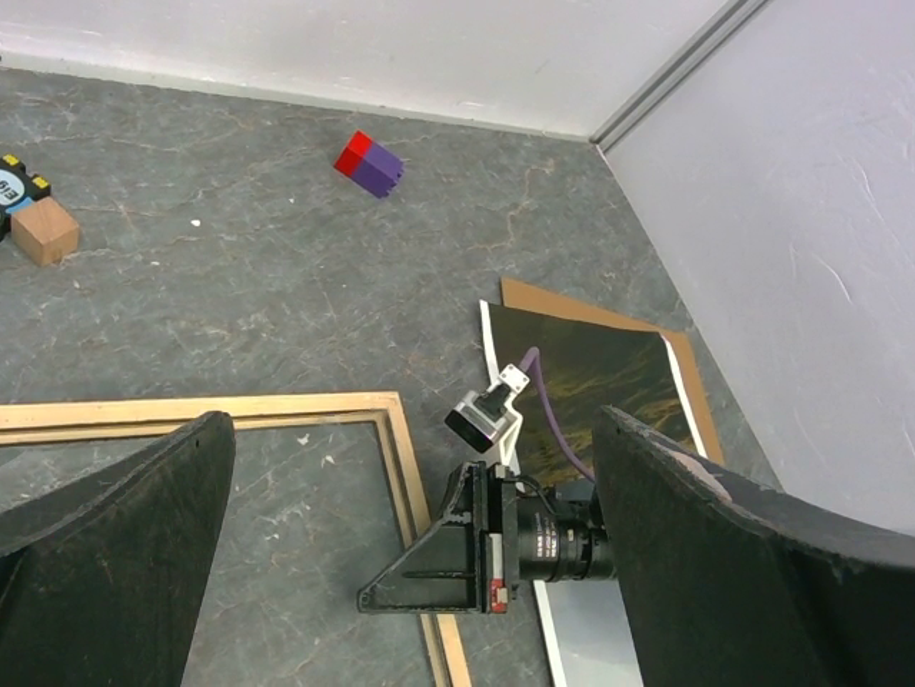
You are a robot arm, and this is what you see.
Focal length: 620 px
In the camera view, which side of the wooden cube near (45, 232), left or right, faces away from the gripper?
Left
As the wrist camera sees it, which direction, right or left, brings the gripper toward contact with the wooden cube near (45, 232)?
Left
